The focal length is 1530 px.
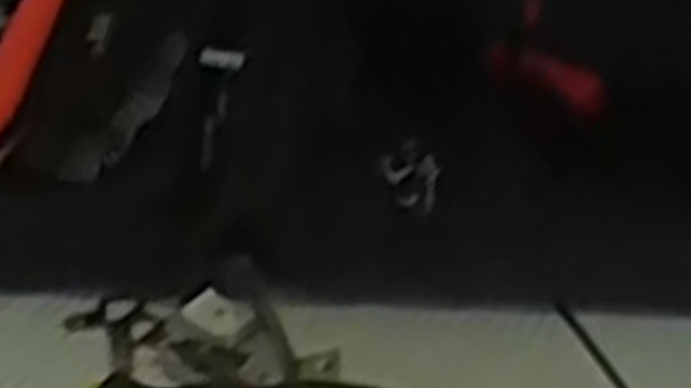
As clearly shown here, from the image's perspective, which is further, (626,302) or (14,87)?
(14,87)

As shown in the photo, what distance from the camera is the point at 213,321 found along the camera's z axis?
1.532ft

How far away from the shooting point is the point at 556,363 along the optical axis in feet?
1.522

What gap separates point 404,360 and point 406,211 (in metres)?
0.064

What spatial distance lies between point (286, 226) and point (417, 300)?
0.048 meters

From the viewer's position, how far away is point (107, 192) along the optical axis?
505mm

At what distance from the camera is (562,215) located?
498 millimetres

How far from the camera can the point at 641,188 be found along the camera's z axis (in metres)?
0.492

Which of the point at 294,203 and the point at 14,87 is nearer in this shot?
the point at 294,203

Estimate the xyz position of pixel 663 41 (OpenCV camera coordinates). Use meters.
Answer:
(0.104, -0.050, 0.507)

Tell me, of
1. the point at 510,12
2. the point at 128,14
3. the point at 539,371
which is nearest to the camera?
the point at 539,371

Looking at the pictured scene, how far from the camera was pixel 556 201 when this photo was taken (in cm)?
50.1

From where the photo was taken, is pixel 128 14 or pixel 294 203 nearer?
pixel 294 203

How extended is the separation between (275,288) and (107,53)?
5.79 inches

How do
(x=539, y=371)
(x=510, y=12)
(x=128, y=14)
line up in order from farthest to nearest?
1. (x=128, y=14)
2. (x=510, y=12)
3. (x=539, y=371)

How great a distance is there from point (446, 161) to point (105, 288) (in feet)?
0.405

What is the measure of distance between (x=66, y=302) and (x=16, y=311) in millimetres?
16

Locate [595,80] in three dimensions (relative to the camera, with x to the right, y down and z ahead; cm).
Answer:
(8.2, -3.7, 50.8)

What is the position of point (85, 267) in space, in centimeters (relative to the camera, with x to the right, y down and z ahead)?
(-8.4, 2.4, 49.1)

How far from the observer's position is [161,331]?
18.56 inches

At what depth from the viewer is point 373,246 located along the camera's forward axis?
1.646 ft

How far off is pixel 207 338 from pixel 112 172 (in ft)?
0.262

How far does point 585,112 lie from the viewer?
0.506 metres
